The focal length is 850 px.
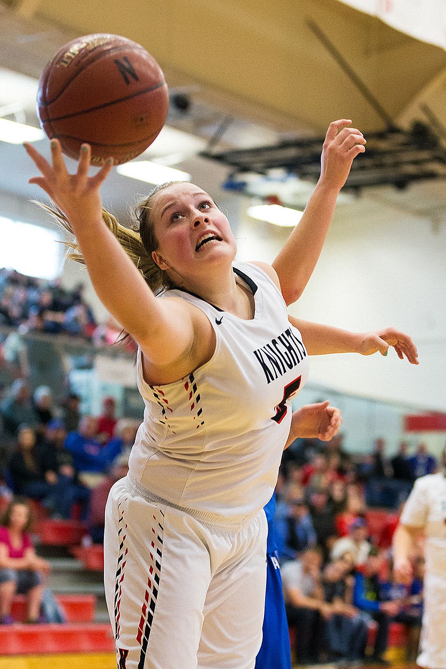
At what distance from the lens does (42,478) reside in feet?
32.6

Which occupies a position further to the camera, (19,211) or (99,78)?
(19,211)

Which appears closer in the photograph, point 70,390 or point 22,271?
point 70,390

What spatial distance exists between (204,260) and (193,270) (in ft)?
0.19

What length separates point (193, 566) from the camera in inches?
96.0

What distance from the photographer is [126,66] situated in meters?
2.44

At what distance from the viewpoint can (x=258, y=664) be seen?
9.71 ft

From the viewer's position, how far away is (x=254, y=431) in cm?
257

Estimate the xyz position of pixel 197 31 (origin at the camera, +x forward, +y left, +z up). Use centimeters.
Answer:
(1129, 34, 404)

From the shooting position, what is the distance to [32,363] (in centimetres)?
1132

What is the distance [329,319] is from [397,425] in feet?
10.5

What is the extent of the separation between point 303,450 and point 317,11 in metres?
6.75

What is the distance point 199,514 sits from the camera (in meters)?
2.53

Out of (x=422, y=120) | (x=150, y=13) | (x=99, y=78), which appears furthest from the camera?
(x=422, y=120)

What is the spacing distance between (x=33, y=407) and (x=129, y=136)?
8.83m

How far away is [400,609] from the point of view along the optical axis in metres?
10.9

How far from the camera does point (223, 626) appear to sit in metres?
2.61

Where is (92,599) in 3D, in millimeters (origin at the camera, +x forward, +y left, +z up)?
(9008, 1384, -2822)

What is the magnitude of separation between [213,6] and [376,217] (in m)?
7.59

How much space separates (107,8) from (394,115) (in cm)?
517

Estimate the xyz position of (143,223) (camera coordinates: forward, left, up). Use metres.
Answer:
(2.79, 0.26, 0.36)

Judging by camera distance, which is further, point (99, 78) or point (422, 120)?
point (422, 120)

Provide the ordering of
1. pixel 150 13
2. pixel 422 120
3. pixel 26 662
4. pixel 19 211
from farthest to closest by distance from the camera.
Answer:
pixel 19 211
pixel 422 120
pixel 150 13
pixel 26 662
